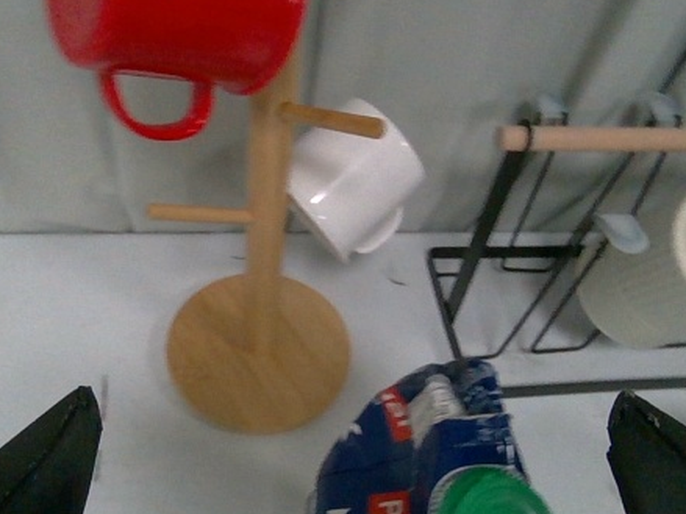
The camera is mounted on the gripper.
### Depth-wise, the spot at (394, 272) or the spot at (652, 431): which comes first?
The spot at (652, 431)

### How far is the spot at (28, 230) from me, looking through this camera?
46.9 centimetres

### what is distance of the spot at (28, 467) to the camera
7.4 centimetres

